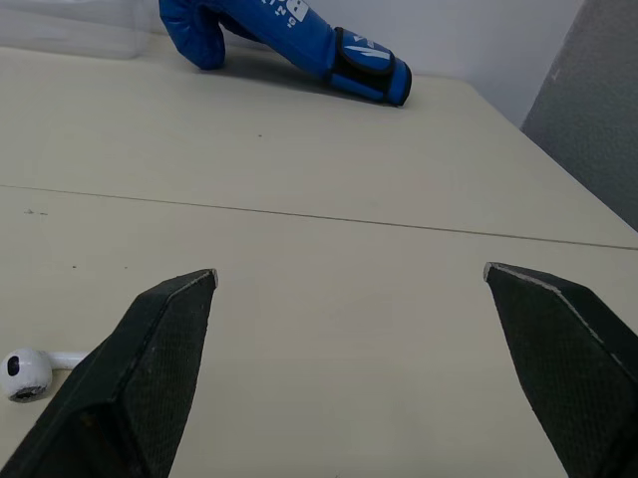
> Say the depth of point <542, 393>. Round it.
From the lens, point <542, 393> is about 8 cm away.
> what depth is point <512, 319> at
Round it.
From the look of it, point <512, 319> is 9 cm from the camera.
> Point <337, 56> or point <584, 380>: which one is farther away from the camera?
Between point <584, 380> and point <337, 56>, the one that lies farther from the camera is point <337, 56>.
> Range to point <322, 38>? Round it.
Seen from the camera, point <322, 38> lies at a depth of 42 cm.
